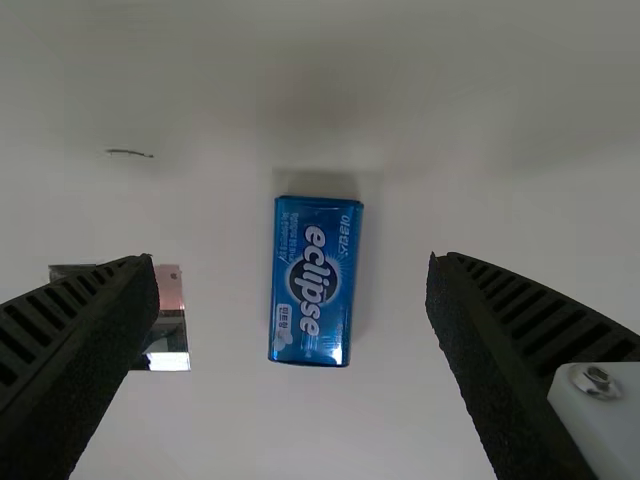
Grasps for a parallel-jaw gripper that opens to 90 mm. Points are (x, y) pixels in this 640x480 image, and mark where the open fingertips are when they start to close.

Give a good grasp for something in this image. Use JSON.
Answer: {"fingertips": [[253, 270], [377, 281]]}

